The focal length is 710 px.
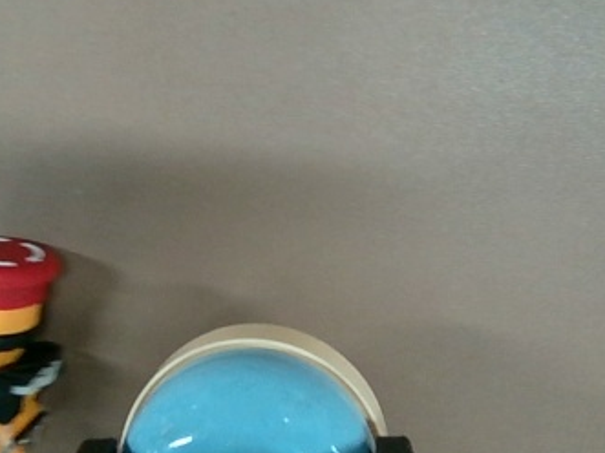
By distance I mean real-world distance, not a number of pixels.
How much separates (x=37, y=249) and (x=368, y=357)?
11.9cm

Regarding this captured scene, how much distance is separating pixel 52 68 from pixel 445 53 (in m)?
0.132

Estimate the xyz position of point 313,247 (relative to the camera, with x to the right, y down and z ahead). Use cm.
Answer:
(0.4, 0.7, 24.0)

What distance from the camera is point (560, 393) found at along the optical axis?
24.2cm

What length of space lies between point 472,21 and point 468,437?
0.460ft

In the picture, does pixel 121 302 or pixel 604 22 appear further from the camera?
pixel 121 302

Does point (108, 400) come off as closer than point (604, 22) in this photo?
No

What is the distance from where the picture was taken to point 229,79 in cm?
23.5

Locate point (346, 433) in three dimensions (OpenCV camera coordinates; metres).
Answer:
(0.009, 0.043, 0.147)

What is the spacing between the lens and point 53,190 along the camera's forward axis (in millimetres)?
245

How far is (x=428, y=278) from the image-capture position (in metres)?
0.239

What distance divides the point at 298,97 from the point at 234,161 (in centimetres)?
3.0

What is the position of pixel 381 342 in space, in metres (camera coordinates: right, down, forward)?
(0.027, 0.040, 0.243)

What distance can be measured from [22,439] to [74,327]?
0.042m

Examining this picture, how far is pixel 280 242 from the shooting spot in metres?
0.241

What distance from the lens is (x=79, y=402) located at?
10.04 inches

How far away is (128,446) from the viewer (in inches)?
5.90

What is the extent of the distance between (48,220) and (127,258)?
0.031 meters

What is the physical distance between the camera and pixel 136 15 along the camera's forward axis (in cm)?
23.4

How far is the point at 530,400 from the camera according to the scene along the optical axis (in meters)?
0.243
